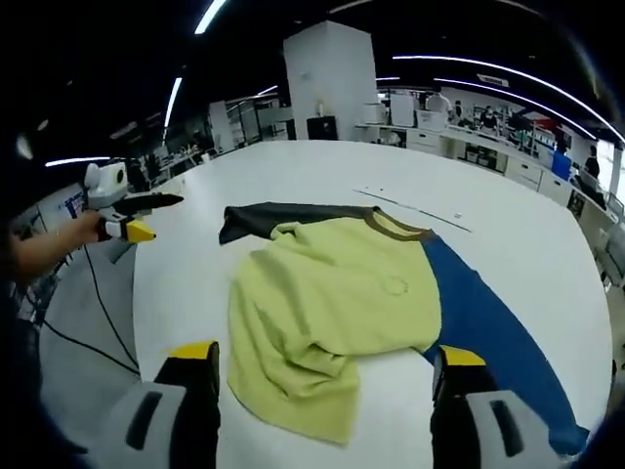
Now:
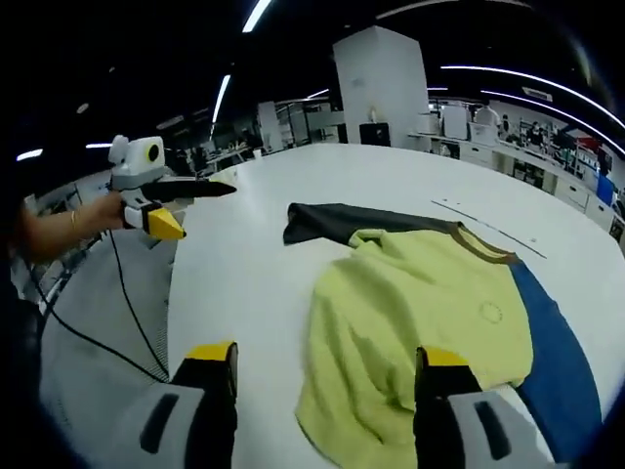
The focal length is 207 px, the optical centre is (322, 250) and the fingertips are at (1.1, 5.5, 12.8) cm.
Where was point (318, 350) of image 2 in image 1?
[235, 326]
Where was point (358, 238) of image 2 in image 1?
[278, 232]
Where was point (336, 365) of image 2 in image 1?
[247, 337]
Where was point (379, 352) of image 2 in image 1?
[274, 323]
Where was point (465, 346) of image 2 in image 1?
[363, 317]
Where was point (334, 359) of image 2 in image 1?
[246, 332]
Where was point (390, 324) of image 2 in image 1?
[285, 302]
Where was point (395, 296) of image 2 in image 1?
[290, 278]
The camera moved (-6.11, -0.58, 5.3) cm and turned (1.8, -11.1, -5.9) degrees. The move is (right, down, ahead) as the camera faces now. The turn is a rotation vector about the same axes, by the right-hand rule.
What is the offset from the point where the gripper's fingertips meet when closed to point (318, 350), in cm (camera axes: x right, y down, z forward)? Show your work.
Same point in image 1: (235, 326)
Lens distortion: too large to triangulate
Estimated depth: about 16.3 cm
Right of the camera: about -0.3 cm
Down from the camera: about 8.5 cm
From the fingertips = (right, down, depth) - fingertips = (-0.3, 8.5, 16.3) - (1.1, 5.5, 12.8) = (-1.4, 3.0, 3.5) cm
Would closing now pinch that exact spot? no
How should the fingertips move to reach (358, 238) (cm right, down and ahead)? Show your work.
Same point in image 1: (278, 232)
Lens distortion: small
Corrected for the turn = (278, 232) rotated by (-1.8, 11.1, 5.9) degrees = (320, 237)
Shift in x = 320 - 358 = -38 px
Pixels from centre = 320 - 322 = -2 px
Depth = (focal length * move right - pixels from centre * move ahead) / shift = (207 * (-6.11) - (-2) * 5.3) / (-38) = (-1264.77 - (-10.6)) / (-38) = -1254.17 / (-38) = 33.0 cm
Right of the camera = (x - centre x) * depth / focal length = (358 - 322) * 33.0 / 207 = 5.7 cm
Down from the camera = (y - centre y) * depth / focal length = (238 - 250) * 33.0 / 207 = -1.9 cm
From the fingertips = (right, down, depth) - fingertips = (5.7, -1.9, 33.0) - (1.1, 5.5, 12.8) = (4.6, -7.4, 20.2) cm
Would closing now pinch that exact spot? no
